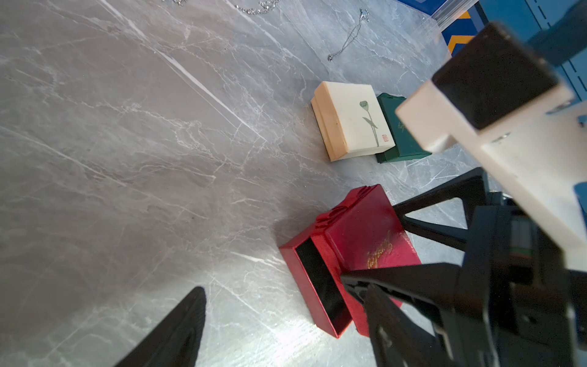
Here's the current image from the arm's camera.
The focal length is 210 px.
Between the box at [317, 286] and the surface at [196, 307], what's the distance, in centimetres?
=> about 13.1 centimeters
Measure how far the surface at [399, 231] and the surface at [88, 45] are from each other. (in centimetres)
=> about 31.4 centimeters
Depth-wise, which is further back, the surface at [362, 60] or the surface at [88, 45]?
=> the surface at [362, 60]
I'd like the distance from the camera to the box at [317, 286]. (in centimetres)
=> about 19.0 centimeters
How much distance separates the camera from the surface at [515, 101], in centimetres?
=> about 7.6 centimeters
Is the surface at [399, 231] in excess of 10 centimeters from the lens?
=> yes
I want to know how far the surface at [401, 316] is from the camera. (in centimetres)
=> about 7.3 centimeters
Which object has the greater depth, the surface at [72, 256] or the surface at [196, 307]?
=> the surface at [72, 256]
